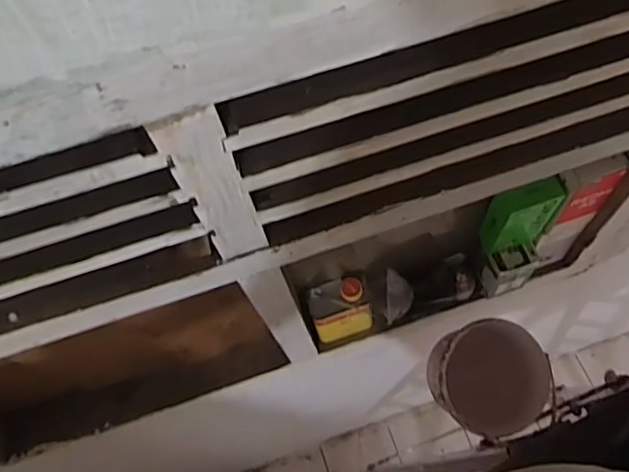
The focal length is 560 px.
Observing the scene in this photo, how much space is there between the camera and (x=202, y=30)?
0.34 m

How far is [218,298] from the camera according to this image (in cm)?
109.0

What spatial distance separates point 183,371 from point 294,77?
2.882 feet

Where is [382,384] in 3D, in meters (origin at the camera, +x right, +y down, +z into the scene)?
(0.323, 0.698, 2.673)

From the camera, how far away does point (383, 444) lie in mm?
2681

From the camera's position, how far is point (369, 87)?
462 millimetres

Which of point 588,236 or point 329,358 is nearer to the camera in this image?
point 588,236

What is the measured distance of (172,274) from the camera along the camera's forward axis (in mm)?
653

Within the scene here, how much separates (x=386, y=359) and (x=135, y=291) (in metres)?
2.15

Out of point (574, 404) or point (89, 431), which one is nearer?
point (574, 404)

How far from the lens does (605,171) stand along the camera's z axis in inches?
34.26

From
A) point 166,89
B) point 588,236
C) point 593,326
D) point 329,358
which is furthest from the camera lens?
point 329,358

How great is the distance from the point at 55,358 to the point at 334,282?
20.33 inches

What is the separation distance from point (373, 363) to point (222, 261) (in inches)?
84.00

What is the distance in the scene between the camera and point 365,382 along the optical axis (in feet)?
8.77

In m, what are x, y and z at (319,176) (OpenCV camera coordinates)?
(0.006, -0.061, 0.581)

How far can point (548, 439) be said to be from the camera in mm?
871

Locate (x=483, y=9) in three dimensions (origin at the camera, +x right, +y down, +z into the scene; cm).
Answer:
(12.5, -16.6, 40.2)

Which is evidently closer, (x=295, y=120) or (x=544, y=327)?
(x=295, y=120)

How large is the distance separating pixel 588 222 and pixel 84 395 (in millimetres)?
1031

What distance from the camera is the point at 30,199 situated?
0.46 m

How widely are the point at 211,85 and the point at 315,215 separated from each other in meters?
0.26

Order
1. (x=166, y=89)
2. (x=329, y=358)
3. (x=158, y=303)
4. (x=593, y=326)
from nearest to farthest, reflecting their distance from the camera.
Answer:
(x=166, y=89)
(x=158, y=303)
(x=593, y=326)
(x=329, y=358)
